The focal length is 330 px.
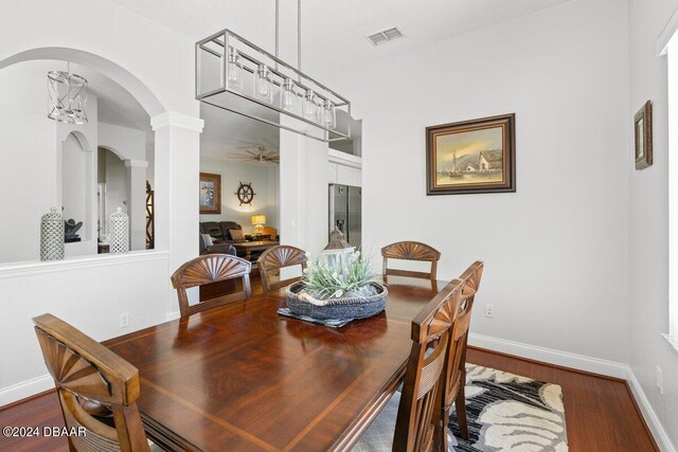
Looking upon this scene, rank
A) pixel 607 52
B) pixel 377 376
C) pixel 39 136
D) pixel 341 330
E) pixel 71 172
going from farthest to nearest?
pixel 71 172 > pixel 39 136 > pixel 607 52 > pixel 341 330 > pixel 377 376

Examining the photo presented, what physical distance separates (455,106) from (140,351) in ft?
10.1

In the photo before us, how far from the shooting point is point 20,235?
3.47 metres

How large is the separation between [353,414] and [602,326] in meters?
2.63

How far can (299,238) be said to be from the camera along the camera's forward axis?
160 inches

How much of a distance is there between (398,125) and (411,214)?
3.08 feet

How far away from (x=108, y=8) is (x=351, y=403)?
130 inches

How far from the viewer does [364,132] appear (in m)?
3.61

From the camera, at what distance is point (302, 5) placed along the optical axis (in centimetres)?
259

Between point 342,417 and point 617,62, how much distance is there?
311 cm

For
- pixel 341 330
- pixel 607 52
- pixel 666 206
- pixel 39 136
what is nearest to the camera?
pixel 341 330

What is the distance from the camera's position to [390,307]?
163cm

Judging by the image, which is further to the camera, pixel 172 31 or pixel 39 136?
pixel 39 136

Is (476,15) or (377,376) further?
(476,15)

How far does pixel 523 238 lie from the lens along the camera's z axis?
2.77 m

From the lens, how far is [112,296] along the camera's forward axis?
2598mm

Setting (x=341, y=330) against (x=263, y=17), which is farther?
(x=263, y=17)

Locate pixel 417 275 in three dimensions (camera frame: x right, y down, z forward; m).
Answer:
(0.60, 0.38, 2.50)

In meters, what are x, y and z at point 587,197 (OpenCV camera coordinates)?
(1.91, -0.22, 2.51)

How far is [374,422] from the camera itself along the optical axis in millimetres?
1152

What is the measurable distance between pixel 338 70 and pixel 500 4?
5.59 ft

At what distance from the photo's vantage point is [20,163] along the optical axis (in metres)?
3.47

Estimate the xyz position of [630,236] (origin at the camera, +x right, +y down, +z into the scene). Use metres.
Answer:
(2.08, 0.08, 2.33)
